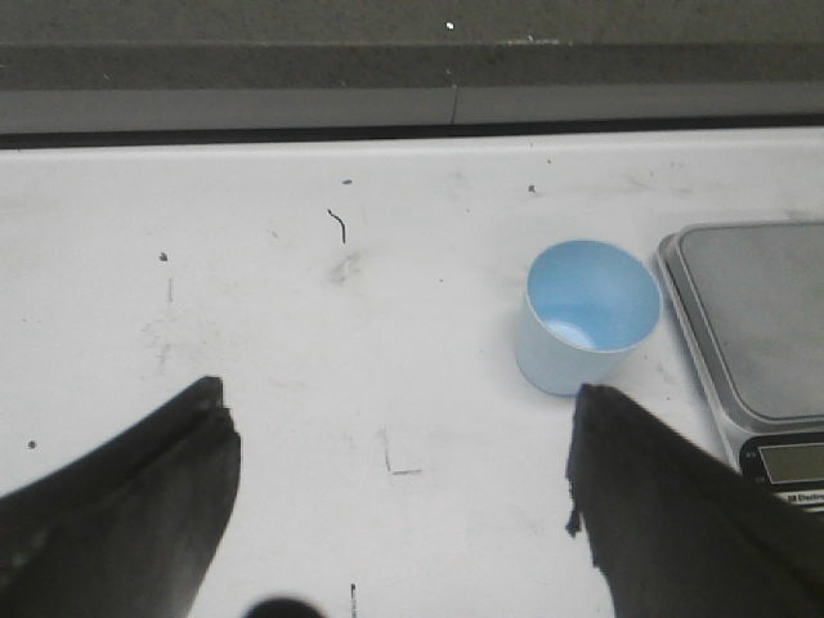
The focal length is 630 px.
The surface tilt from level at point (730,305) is 3°.
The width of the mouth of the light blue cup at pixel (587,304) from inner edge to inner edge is 2.8 inches.
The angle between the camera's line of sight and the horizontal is 58°.
